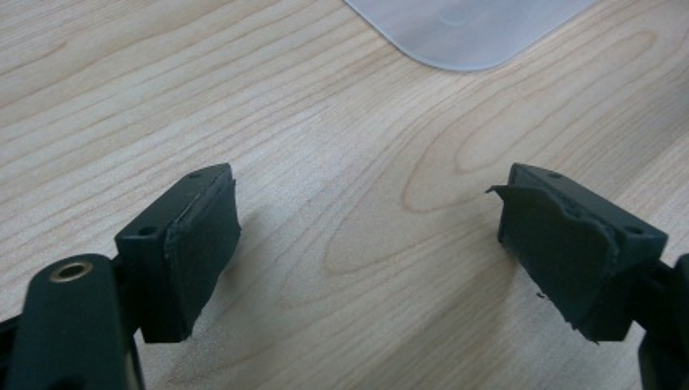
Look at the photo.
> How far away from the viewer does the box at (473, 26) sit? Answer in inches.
That's 5.6 inches.
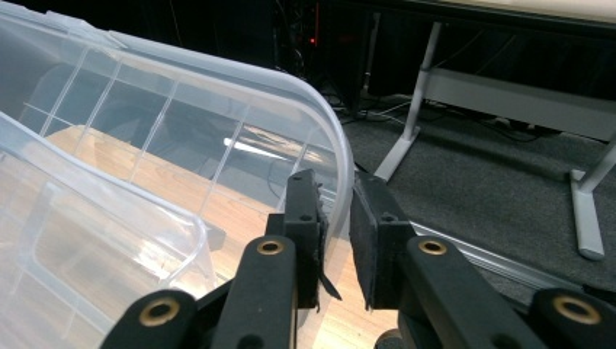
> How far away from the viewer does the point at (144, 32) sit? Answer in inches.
That's 50.2 inches.
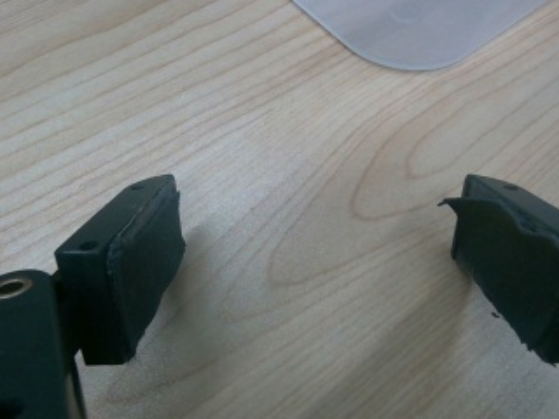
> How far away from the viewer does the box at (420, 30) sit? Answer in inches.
That's 5.5 inches.
